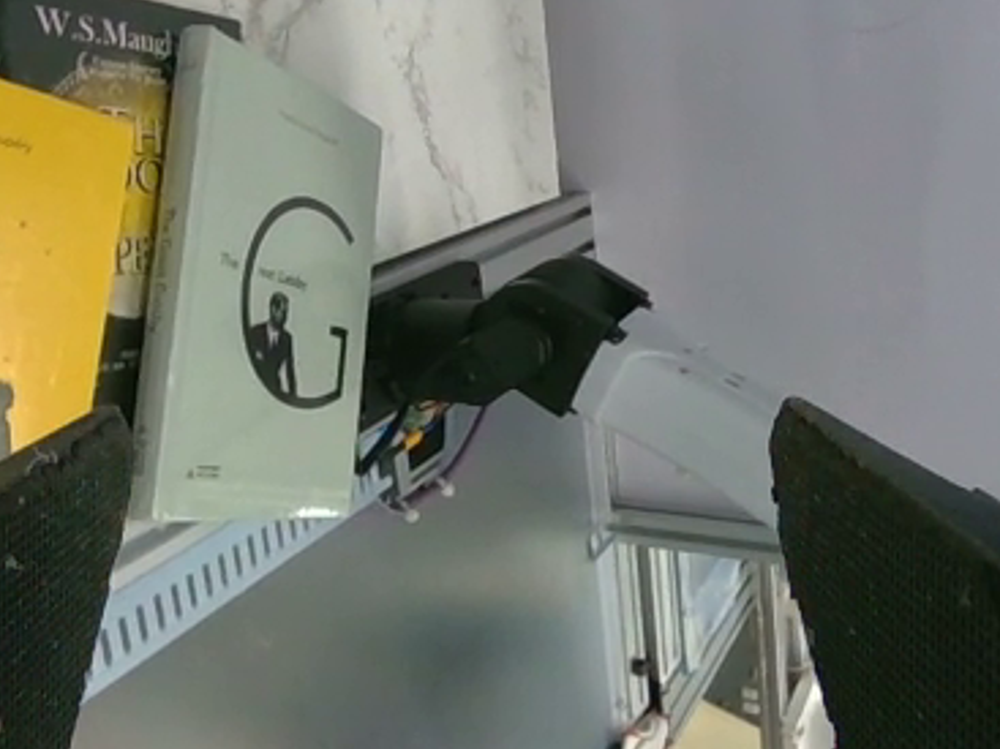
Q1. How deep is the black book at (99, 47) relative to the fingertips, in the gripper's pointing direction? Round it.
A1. approx. 0.28 meters

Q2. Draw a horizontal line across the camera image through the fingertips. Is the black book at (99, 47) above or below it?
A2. above

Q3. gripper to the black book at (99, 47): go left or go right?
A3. left

